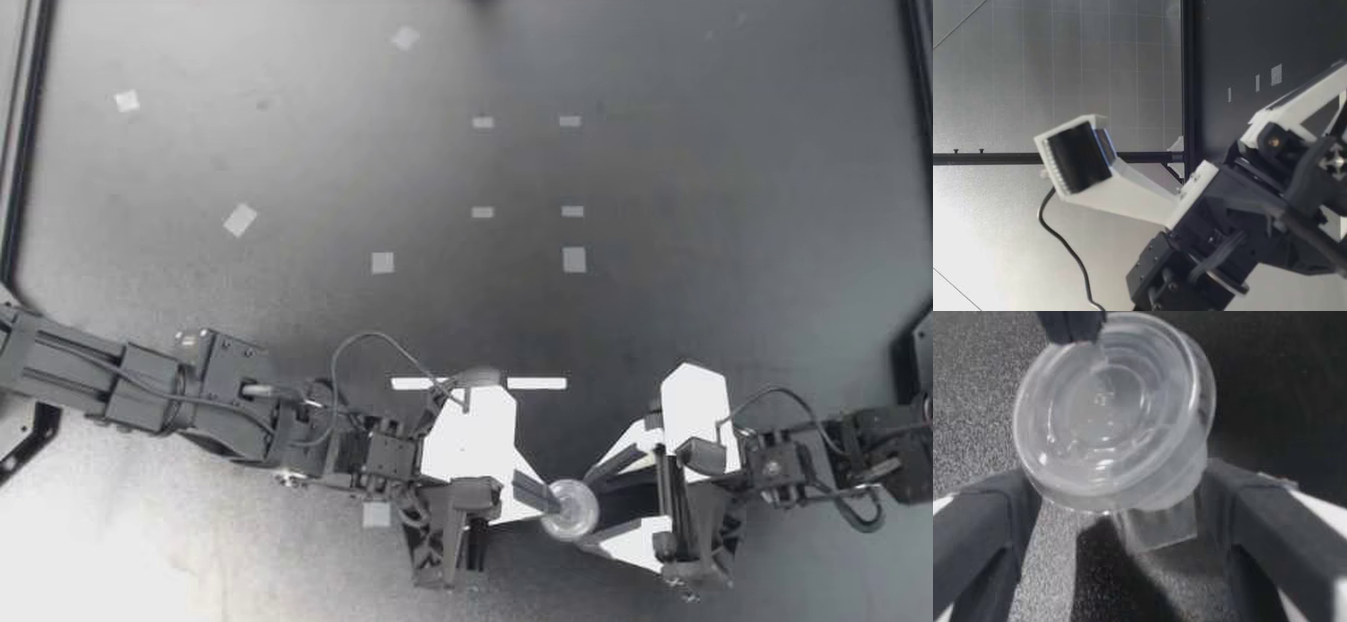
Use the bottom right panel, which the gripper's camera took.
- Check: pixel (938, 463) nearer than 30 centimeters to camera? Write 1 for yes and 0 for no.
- 1
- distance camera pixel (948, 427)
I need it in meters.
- 0.187 meters
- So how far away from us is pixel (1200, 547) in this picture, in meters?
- 0.147 meters
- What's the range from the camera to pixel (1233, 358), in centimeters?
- 16.2 centimeters
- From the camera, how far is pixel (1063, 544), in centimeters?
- 16.0 centimeters
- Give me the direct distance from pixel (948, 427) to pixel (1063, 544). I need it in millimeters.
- 53 millimeters
